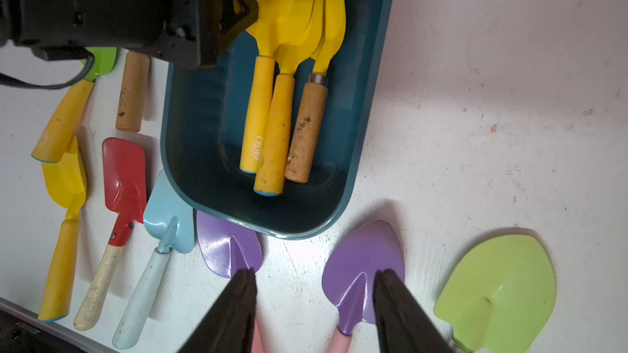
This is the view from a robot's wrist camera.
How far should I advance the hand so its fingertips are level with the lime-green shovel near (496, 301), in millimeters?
73 mm
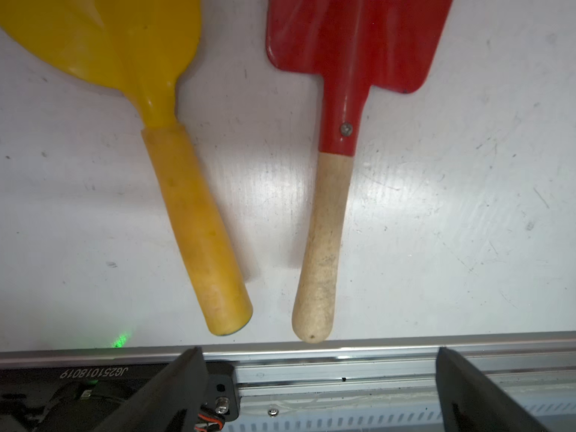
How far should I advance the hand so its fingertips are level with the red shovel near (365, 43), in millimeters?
59 mm
